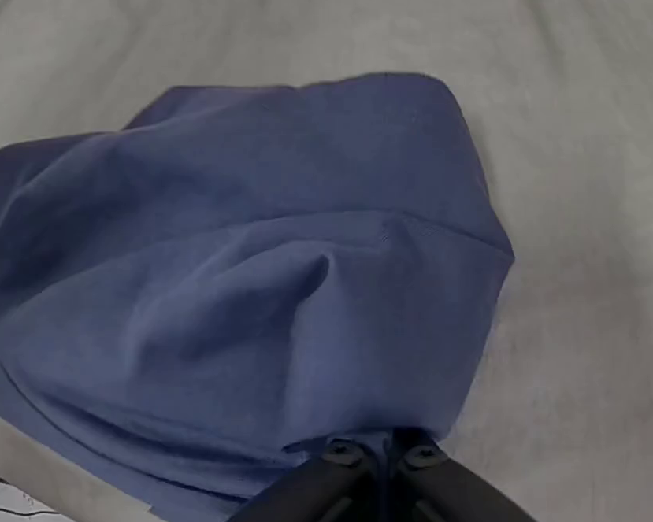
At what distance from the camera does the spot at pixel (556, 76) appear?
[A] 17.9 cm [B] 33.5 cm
A
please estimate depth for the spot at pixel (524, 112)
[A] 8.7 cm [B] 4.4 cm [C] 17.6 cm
C
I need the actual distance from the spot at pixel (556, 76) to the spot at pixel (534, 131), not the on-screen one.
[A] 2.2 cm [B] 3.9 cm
B
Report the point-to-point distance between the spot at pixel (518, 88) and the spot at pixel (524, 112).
1.6 cm.
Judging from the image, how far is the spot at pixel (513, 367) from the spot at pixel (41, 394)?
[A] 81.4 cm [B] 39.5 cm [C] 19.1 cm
C
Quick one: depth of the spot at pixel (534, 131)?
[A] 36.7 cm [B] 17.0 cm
B
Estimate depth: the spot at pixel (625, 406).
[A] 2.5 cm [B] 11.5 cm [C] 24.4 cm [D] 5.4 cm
B
